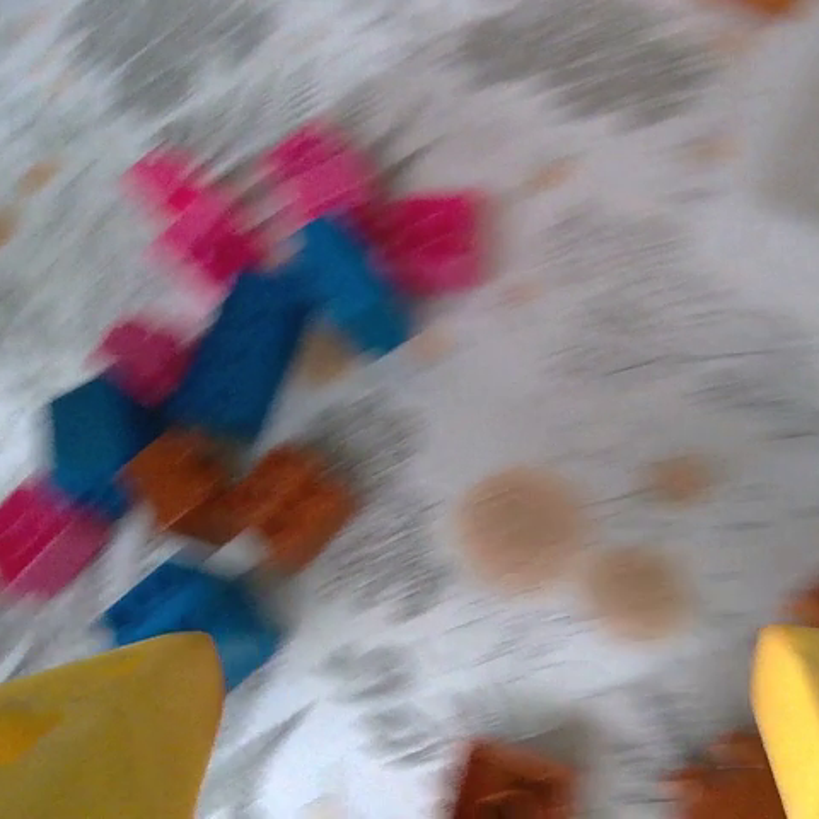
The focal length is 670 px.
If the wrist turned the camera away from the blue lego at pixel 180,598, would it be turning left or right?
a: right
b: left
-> a: right
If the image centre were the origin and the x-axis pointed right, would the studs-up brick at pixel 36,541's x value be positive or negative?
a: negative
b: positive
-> a: negative
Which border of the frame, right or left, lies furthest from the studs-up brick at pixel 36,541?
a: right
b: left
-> a: right
